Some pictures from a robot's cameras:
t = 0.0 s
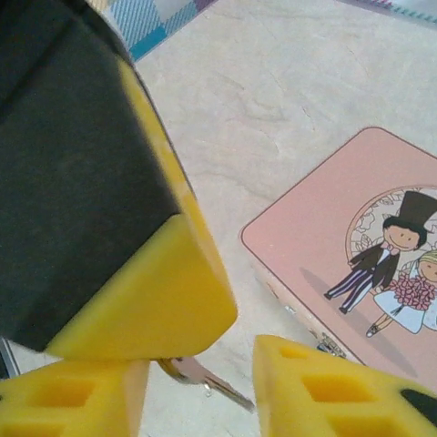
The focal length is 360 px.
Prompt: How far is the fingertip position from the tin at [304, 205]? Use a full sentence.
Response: From the end effector fingertips to the tin at [304, 205] it is 10.1 in.

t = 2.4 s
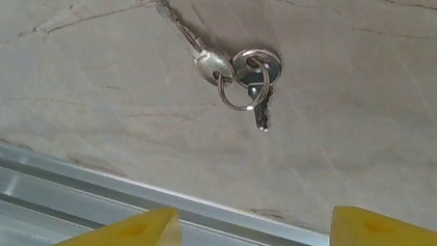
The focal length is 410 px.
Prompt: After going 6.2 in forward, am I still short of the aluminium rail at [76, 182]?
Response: no

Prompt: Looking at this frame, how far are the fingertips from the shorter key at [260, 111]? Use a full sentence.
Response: The distance from the fingertips to the shorter key at [260, 111] is 1.6 in.

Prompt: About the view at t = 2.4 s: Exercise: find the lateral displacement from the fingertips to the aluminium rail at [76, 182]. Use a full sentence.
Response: Seen from the wrist camera, the aluminium rail at [76, 182] is offset from the fingertips by 3.0 in to the left.

